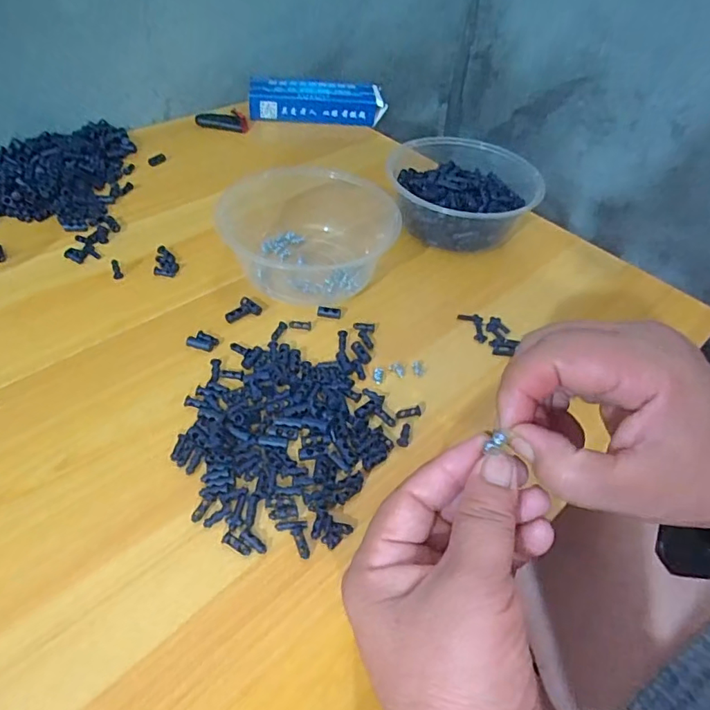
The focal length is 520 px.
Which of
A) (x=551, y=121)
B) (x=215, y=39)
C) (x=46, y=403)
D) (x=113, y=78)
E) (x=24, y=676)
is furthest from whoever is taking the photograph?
(x=551, y=121)

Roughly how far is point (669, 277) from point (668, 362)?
2.556 feet

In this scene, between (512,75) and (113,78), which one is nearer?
(113,78)

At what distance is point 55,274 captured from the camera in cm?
42.3

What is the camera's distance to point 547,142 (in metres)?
0.88

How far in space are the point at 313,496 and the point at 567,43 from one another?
0.82m

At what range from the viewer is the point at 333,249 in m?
0.47

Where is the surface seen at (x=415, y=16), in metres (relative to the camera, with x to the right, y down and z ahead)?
(0.091, -0.511, 0.792)

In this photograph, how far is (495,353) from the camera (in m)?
0.40

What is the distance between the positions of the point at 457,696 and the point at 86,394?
0.28m

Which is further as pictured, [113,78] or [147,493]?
[113,78]

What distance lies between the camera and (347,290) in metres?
0.43

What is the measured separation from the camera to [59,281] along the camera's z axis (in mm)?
418

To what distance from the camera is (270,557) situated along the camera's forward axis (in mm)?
281

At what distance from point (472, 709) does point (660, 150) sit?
0.85m

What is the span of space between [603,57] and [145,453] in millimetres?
832

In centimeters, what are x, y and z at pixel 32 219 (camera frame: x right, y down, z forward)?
(-28.5, -11.9, 46.3)

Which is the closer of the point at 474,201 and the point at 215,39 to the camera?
the point at 474,201

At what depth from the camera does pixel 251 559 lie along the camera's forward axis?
279 millimetres

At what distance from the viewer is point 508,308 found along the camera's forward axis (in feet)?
1.47

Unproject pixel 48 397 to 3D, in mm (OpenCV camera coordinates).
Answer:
(-196, 27, 336)

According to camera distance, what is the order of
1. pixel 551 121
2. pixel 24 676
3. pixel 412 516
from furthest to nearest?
pixel 551 121 > pixel 24 676 > pixel 412 516

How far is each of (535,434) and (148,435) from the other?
0.23 meters
